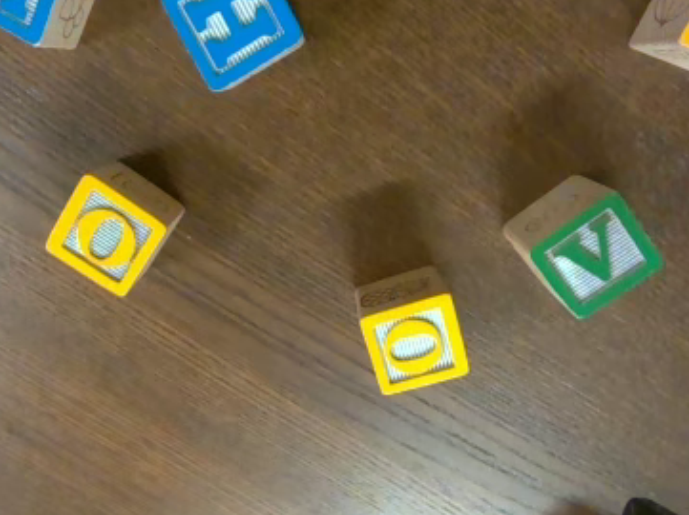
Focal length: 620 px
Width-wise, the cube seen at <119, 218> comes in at 0.031 meters.
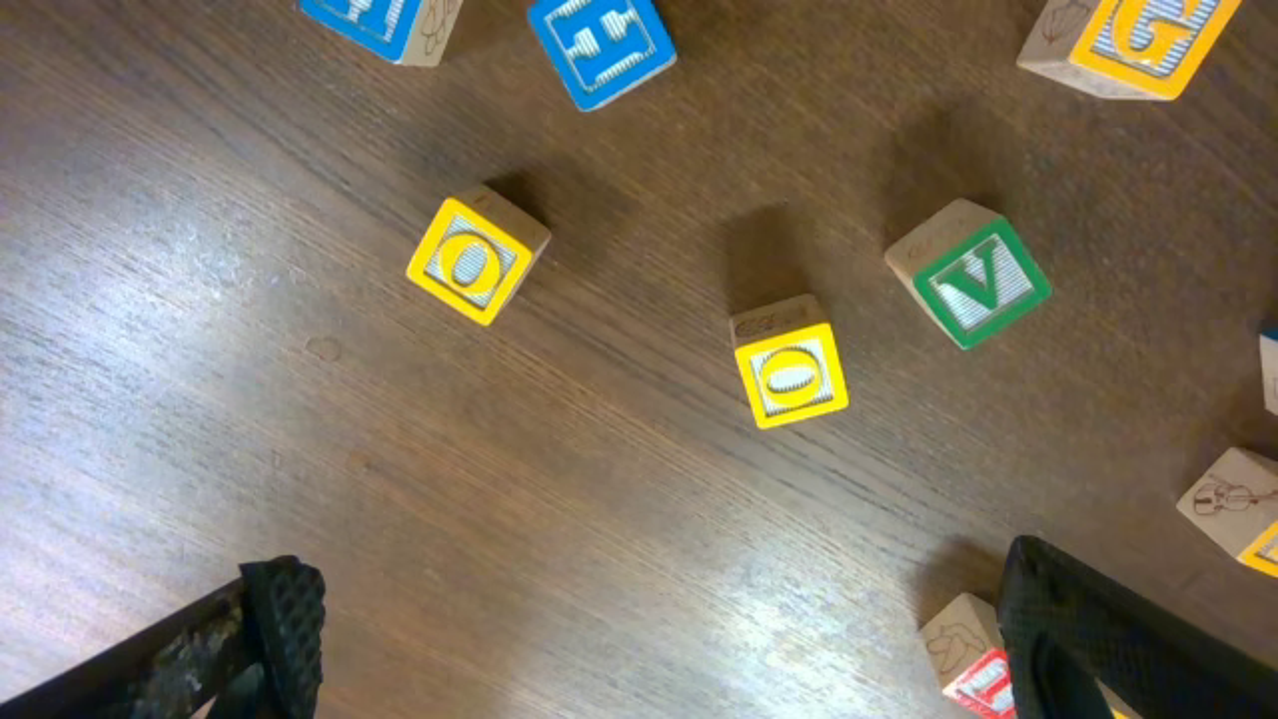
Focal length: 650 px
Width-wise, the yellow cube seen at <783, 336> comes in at 0.029 meters.
